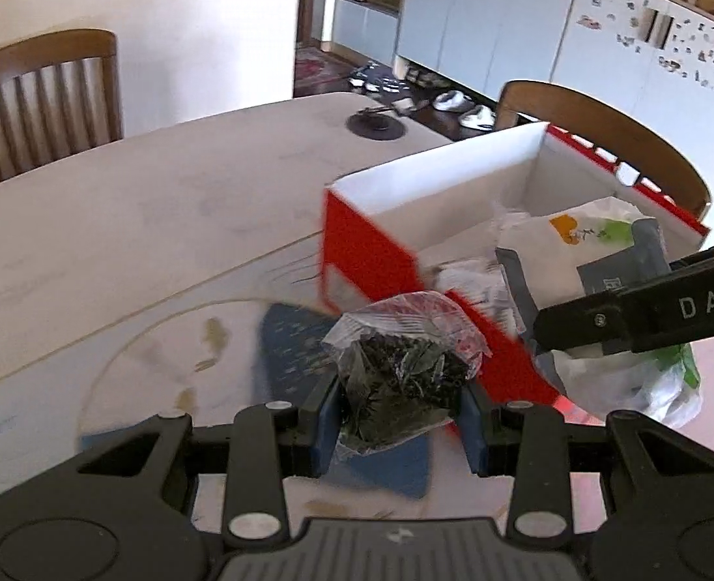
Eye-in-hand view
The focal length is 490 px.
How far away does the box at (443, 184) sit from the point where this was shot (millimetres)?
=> 421
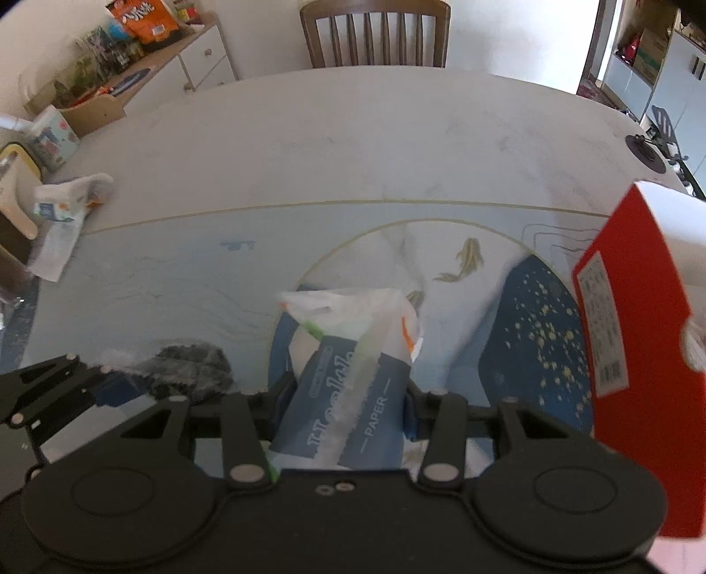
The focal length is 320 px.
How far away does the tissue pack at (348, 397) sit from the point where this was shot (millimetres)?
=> 101
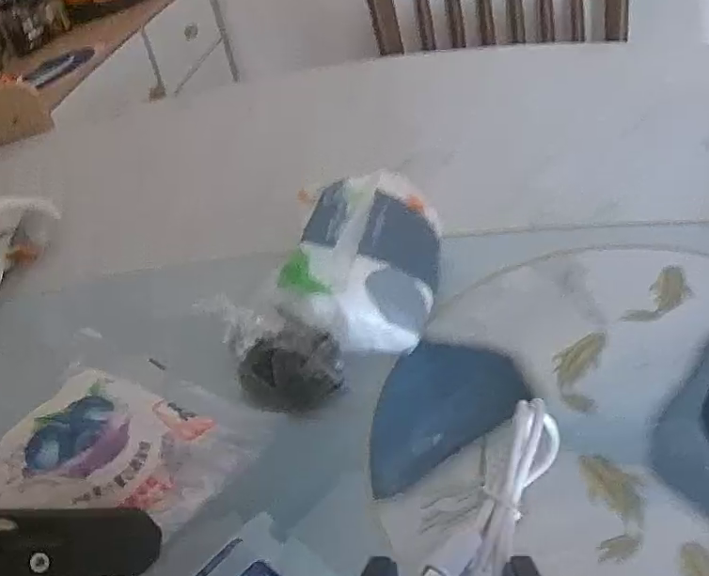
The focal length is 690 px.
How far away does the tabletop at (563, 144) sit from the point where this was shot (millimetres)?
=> 466
